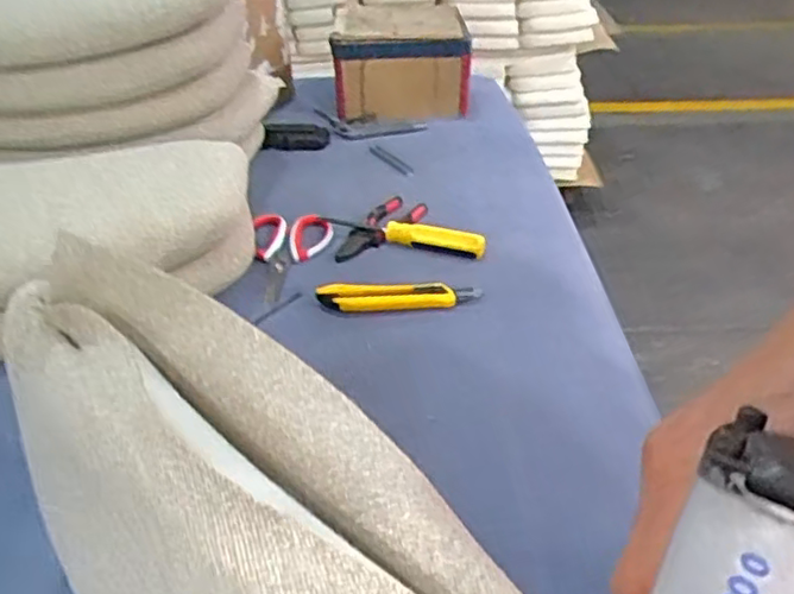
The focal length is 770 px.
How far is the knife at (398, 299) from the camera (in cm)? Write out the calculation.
Edges: (315, 296), (482, 294)
Real size parallel to the image plane: about 17.1 cm
Size in pixels = sqrt((482 - 315)^2 + (296 - 294)^2) = 167 px
Distance = focal length * real size / size in pixels = 770 * 17.1 / 167 = 78.8 cm
